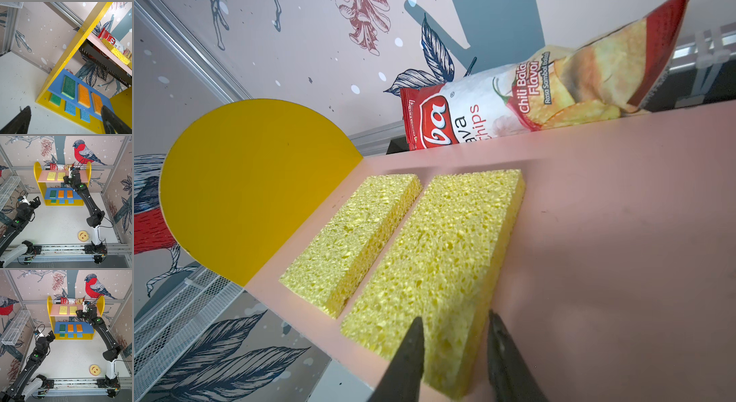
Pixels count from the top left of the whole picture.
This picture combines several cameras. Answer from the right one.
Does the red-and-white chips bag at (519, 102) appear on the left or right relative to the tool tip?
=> Horizontally, the red-and-white chips bag at (519, 102) is offset from the gripper to the right.
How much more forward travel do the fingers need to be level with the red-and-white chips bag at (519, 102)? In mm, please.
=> The forward offset of the red-and-white chips bag at (519, 102) from the gripper's fingertips along the gripper's pointing direction is 137 mm.
